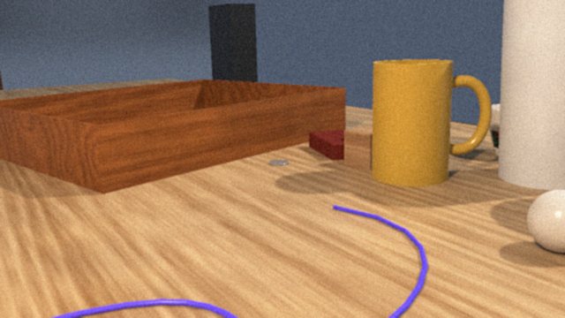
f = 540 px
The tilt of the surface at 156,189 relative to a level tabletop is 0°.
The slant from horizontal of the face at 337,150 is 90°.
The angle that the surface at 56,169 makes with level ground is 90°.
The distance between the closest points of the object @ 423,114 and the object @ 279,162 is 90 mm.
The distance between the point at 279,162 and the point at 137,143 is 146 mm.
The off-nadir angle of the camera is 77°.
